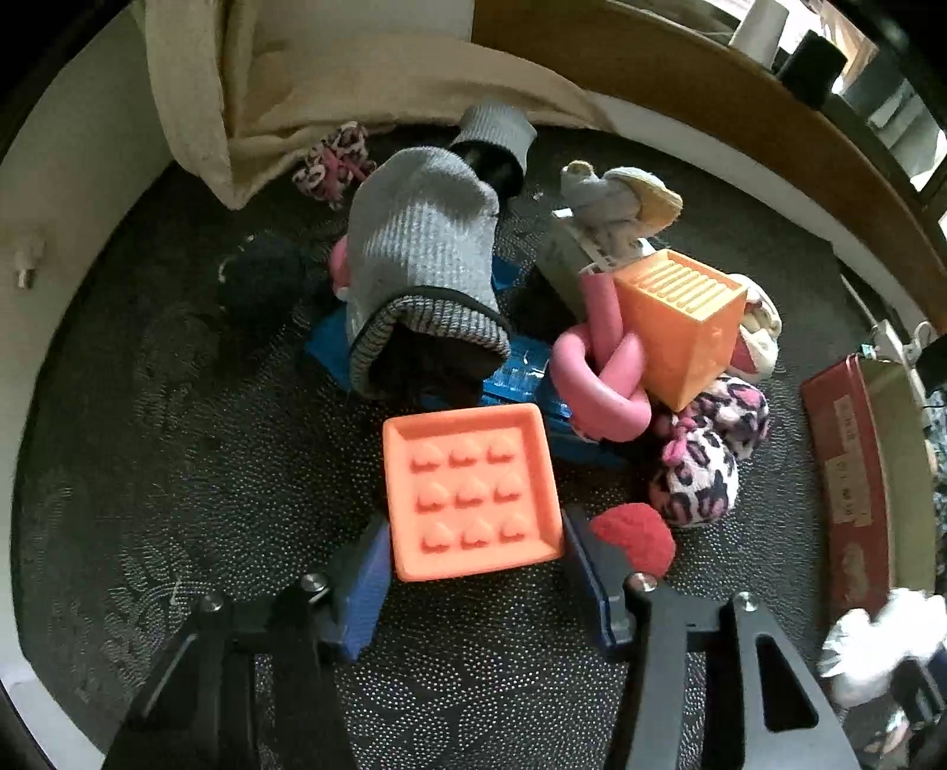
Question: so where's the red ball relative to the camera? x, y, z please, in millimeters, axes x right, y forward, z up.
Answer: [60, 125, -42]

